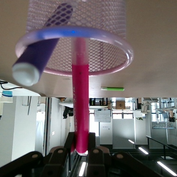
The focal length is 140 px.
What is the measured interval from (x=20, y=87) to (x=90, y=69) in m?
0.797

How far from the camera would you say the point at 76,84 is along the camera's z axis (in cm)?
12.4

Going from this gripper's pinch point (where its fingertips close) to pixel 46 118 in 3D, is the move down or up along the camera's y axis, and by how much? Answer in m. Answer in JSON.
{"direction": "down", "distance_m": 0.193}

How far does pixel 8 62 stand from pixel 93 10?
0.411 metres

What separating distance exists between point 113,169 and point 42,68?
0.288 ft

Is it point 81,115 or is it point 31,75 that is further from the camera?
point 81,115

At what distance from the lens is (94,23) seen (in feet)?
0.273

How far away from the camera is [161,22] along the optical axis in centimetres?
22.0

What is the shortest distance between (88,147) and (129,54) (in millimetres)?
87

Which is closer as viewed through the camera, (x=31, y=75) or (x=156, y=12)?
(x=31, y=75)

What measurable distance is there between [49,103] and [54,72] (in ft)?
3.779

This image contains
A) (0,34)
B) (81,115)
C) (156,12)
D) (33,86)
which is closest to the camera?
(81,115)

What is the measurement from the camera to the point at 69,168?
12.8cm

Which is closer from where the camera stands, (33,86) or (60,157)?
(60,157)

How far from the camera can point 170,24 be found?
22.4 centimetres

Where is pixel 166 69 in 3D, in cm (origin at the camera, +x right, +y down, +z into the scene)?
(25.2, -6.3, 45.3)

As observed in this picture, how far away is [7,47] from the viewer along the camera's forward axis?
32.0cm

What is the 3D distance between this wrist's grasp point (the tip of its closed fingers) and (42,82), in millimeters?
577

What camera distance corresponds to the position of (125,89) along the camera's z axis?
2.735ft

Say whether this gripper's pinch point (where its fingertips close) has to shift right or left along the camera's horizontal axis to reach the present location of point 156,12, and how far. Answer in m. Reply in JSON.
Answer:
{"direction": "right", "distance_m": 0.103}

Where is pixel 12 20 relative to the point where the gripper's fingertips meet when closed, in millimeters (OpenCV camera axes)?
(-113, -167, 61)

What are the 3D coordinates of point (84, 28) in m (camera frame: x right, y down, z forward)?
(-0.002, -0.032, 0.077)

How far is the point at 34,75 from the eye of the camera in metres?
0.080

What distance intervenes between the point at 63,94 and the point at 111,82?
560mm

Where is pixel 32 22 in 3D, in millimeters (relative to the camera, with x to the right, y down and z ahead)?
(-37, -43, 93)

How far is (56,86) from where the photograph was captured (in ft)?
2.550

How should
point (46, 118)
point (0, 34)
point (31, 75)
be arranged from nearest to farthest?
point (31, 75)
point (0, 34)
point (46, 118)
